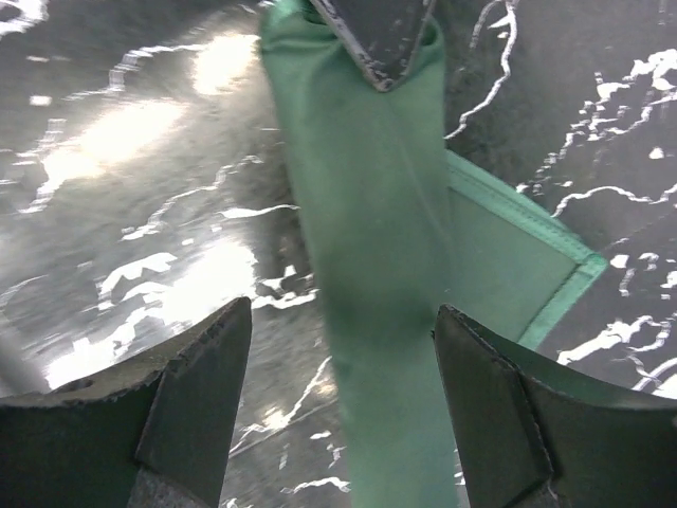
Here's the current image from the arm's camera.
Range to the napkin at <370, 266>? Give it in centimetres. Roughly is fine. 17
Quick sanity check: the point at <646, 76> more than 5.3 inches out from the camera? yes
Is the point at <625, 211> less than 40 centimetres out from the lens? yes
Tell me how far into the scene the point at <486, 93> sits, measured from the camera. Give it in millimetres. 169
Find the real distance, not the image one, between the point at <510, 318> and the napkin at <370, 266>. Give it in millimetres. 76
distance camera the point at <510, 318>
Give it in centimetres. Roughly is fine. 20
